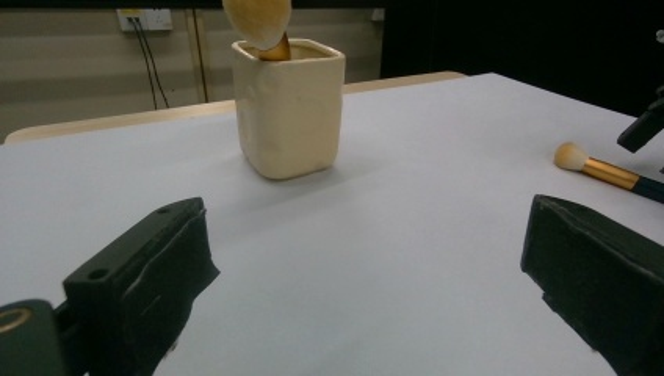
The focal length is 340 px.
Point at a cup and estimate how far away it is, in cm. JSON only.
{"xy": [290, 110], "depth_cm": 27.7}
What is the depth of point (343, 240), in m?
0.26
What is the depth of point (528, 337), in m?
0.20
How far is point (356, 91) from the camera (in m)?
0.61
